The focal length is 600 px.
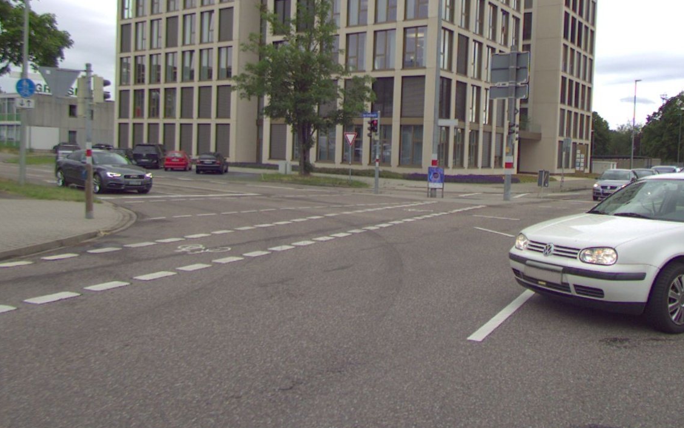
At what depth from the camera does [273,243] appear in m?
10.1

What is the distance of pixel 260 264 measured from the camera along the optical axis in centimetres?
826

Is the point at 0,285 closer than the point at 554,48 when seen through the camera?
Yes

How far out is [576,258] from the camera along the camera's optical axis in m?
5.68

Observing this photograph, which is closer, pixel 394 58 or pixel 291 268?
pixel 291 268

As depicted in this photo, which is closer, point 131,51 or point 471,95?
point 471,95

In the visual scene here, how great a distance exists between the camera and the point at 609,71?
6885 centimetres

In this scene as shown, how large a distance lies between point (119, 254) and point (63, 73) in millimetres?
6005

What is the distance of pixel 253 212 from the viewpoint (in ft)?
49.9

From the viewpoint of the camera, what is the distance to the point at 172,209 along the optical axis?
51.3ft

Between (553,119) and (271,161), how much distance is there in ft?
108

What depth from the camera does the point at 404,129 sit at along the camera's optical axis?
45.1 metres

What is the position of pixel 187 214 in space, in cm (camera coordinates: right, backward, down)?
(-370, -1451, 0)

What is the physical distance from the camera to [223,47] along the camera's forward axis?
2230 inches

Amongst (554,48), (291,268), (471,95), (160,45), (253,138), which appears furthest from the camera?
(554,48)

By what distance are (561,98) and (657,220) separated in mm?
65230

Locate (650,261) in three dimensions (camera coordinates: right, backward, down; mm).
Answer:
(2742, -5357, 408)

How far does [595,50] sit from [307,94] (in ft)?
185

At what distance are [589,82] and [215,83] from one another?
1579 inches

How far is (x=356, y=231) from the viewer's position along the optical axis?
1197cm

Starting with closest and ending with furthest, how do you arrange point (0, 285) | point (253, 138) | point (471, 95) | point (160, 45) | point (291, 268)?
point (0, 285) < point (291, 268) < point (471, 95) < point (253, 138) < point (160, 45)

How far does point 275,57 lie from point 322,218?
835 inches

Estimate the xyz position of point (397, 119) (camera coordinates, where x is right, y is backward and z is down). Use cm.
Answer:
(421, -4485, -683)
